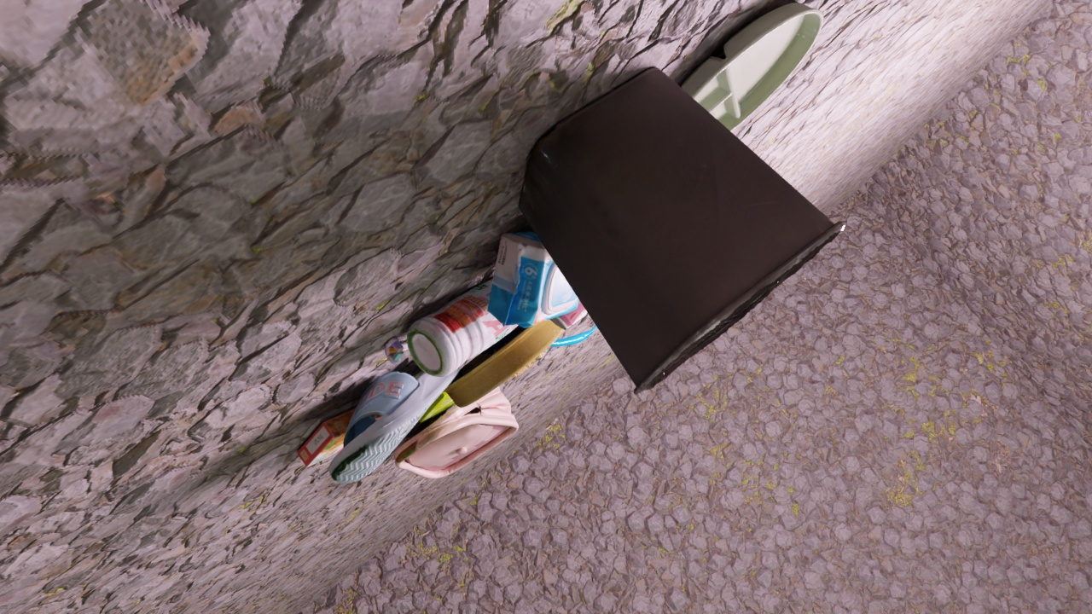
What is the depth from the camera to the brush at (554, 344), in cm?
140.5
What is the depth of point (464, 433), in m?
1.258
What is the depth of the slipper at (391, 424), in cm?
95.0
